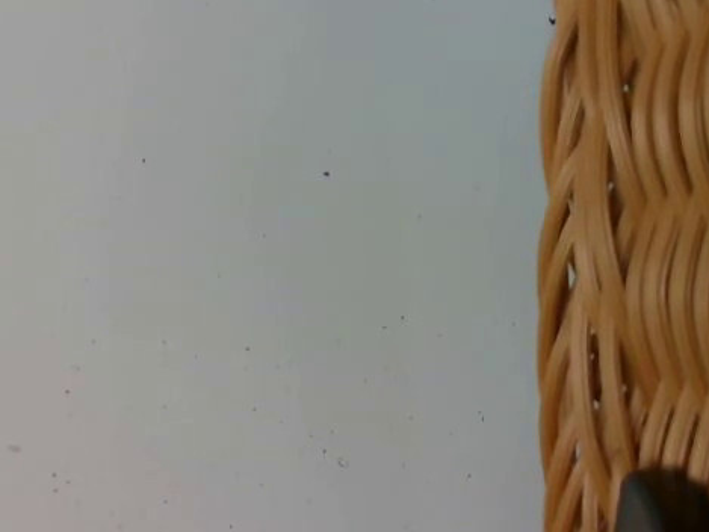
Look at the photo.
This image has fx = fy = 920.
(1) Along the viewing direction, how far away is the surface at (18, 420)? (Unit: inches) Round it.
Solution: ~9 inches.
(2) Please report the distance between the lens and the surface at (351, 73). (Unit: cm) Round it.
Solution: ~27 centimeters.
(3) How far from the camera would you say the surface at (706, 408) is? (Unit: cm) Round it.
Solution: ~11 centimeters.
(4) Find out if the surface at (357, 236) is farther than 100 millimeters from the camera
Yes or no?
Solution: Yes.
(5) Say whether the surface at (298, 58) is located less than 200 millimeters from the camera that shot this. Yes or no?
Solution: No.
